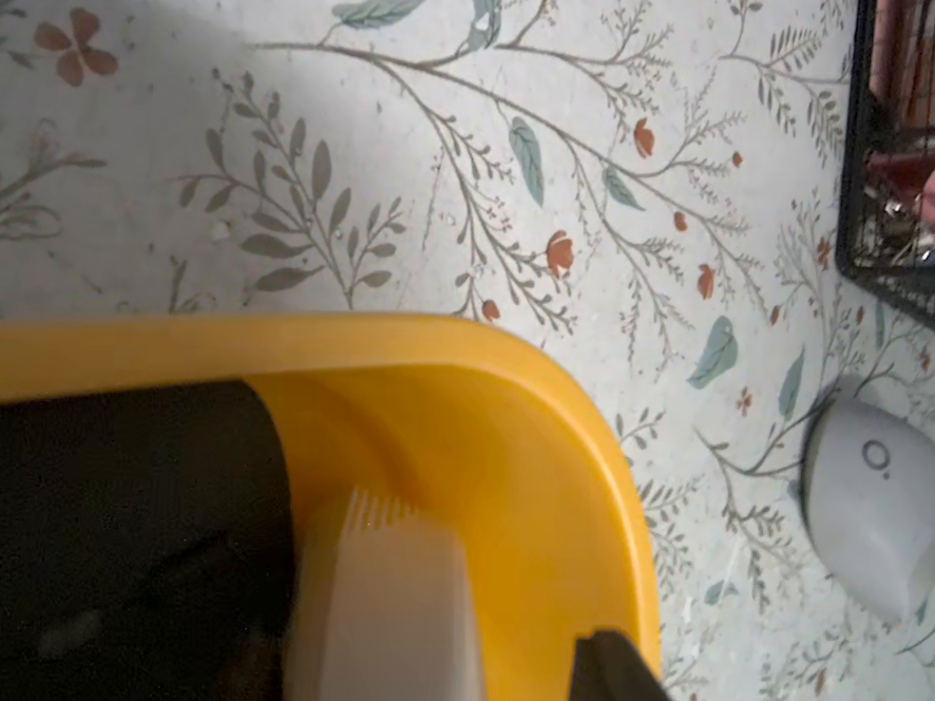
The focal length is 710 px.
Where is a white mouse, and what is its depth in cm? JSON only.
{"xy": [879, 472], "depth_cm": 27.9}
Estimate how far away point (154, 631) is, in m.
0.102
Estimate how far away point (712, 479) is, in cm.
24.7
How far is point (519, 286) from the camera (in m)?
0.187
